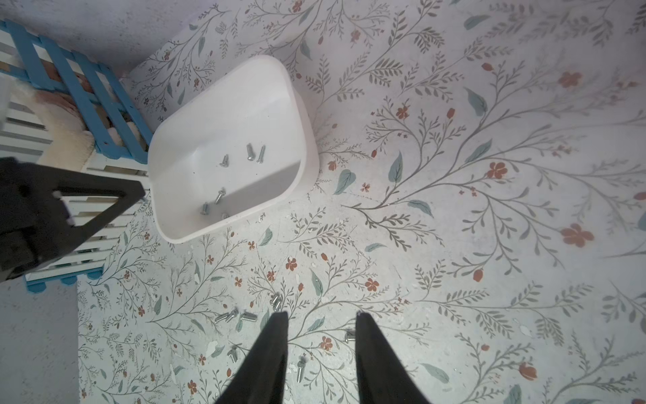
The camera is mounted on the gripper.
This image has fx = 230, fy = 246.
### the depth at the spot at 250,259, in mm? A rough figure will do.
326 millimetres

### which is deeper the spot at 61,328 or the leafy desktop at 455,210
the spot at 61,328

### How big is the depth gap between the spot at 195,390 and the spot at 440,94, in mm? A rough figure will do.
110 millimetres

